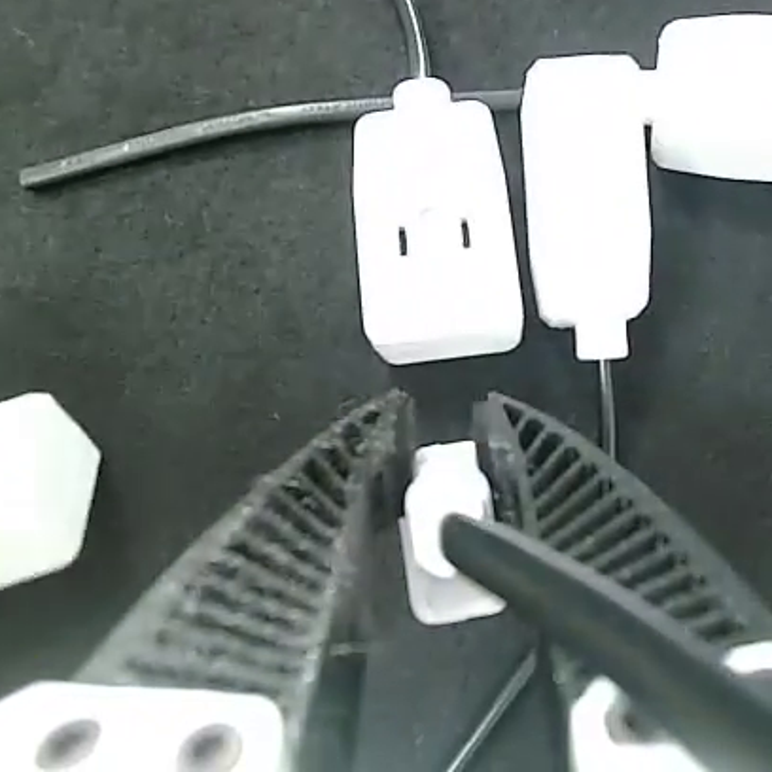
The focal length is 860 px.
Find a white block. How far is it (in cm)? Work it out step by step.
Position in the image: (585, 207)
Edge pixels: (580, 55), (595, 359)
Span in pixels = √((595 − 580)² + (359 − 55)²) = 304 px
Physical span ≈ 5.7 cm
Depth = focal length × physical span ÷ span in pixels = 860 × 5.7 ÷ 304 = 16.1 cm
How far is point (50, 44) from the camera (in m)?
0.192
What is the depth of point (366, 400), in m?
0.175
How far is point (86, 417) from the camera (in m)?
0.175
